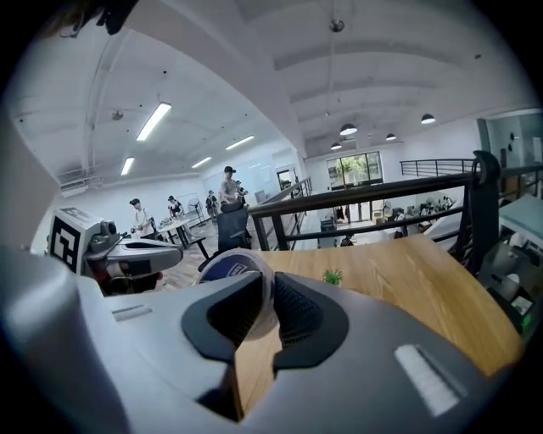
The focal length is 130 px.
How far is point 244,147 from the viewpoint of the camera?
554.3cm

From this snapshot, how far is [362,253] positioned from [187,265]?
3.08 m

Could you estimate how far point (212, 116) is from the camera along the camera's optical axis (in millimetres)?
3375

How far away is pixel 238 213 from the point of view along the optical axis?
5.812 feet

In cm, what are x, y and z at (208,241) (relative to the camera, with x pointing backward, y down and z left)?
(-376.8, 90.5, 195.6)

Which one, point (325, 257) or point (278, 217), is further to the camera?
point (278, 217)

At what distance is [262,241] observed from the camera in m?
0.89

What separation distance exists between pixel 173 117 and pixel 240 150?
3304 millimetres

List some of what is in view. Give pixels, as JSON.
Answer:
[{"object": "roll", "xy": [242, 269]}]

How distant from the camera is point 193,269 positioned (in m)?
2.20

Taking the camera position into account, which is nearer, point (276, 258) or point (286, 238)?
point (276, 258)

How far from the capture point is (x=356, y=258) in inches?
19.04

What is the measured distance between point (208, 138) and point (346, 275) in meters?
6.13

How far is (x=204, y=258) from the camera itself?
265.5cm

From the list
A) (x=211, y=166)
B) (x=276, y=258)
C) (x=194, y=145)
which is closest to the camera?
(x=276, y=258)

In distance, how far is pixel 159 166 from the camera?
446.5 centimetres

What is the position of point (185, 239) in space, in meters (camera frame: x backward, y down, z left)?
(-3.672, 0.874, 2.754)

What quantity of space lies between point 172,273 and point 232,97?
4723 millimetres
